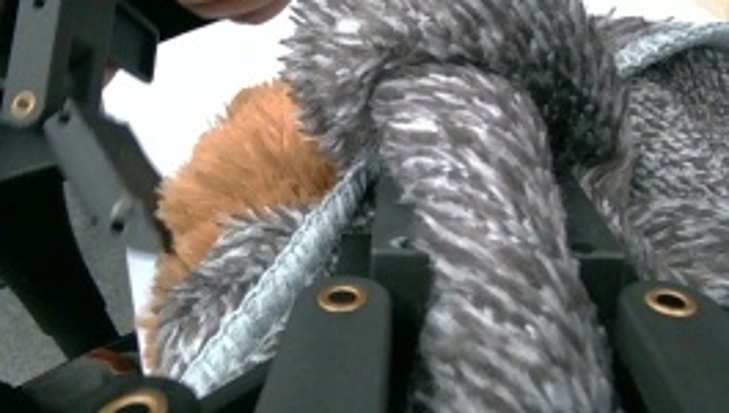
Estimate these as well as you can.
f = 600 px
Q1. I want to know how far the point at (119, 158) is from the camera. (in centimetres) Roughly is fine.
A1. 15

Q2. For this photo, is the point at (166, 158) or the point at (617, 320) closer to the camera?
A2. point at (617, 320)

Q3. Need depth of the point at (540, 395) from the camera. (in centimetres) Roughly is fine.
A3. 7

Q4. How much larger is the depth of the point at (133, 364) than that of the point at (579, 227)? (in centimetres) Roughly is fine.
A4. 43

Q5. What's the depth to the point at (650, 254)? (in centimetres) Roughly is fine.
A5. 10

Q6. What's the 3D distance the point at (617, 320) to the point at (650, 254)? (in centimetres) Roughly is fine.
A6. 3

